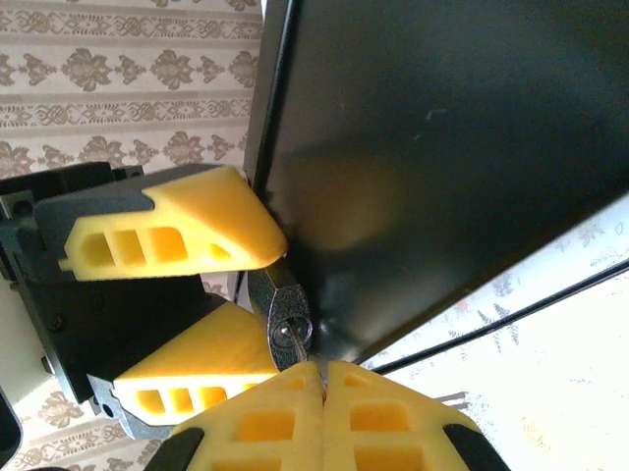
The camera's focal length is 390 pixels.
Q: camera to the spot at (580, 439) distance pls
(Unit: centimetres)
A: Approx. 23.0 cm
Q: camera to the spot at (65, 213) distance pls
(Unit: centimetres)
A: Approx. 11.0 cm
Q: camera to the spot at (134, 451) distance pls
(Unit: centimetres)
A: Approx. 71.6 cm
